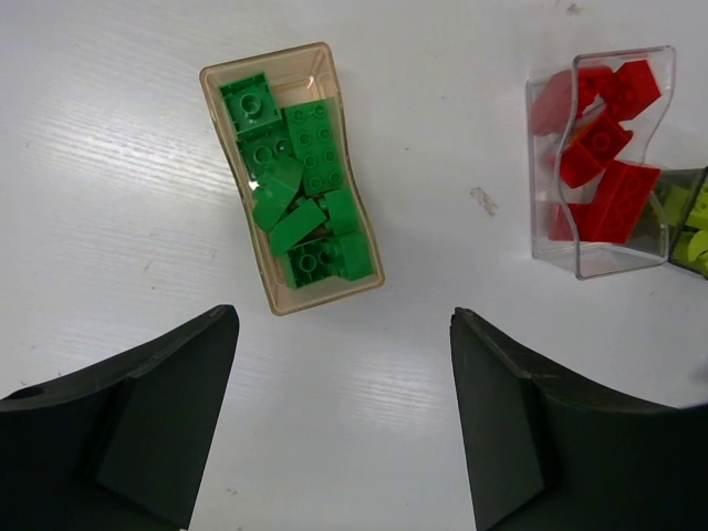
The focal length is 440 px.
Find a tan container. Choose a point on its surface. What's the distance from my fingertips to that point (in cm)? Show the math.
Where the fingertips would meet: at (336, 318), depth ≈ 14.9 cm
Tan container: at (301, 72), depth ≈ 30.2 cm
Ahead = object depth − fingertip depth = 30.2 − 14.9 = 15.3 cm
Right of the fingertips ≈ -3.1 cm
Down from the fingertips ≈ -15.4 cm
Distance = √(ahead² + right² + down²) = √(15.3² + (-3.1)² + (-15.4)²) = 21.9 cm
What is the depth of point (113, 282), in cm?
32.9
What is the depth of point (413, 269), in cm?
36.9
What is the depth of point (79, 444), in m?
0.070
